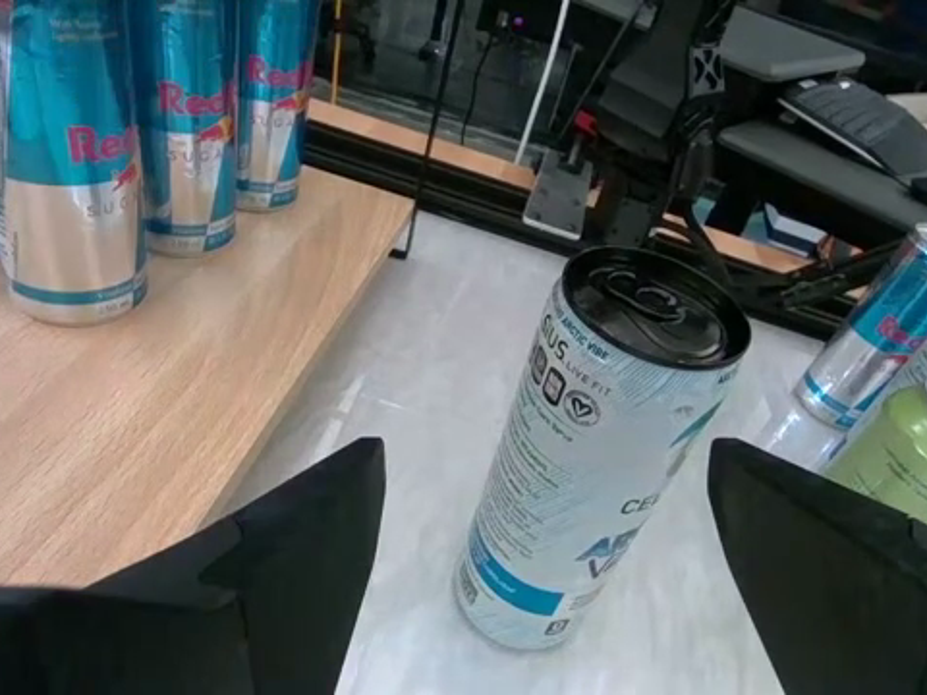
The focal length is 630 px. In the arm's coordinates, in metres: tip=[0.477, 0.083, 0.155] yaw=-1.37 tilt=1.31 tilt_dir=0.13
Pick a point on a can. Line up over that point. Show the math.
Can: pixel (642, 340)
Going straight down, the gripper lands: below the image
Gap right in the image ≈ 0.030 m
Gap up in the image ≈ 0.051 m
Image right, in the arm's axes = (cos(yaw), sin(yaw)) = (cos(-1.37), sin(-1.37)) = (0.199, -0.980)
Image up, in the arm's axes = (-sin(yaw), cos(yaw)) = (0.980, 0.199)
Move = gap right × image right + gap up × image up = 0.030 × (0.199, -0.980) + 0.051 × (0.980, 0.199) = (0.056, -0.019) m
Goal = tip + move = (0.477, 0.083) + (0.056, -0.019) = (0.533, 0.064) m
Length of the move = √(0.056² + (-0.019)²) = 0.059 m
Lined up to begin with (within 0.02 m)? 0.059 ≥ 0.02, so no
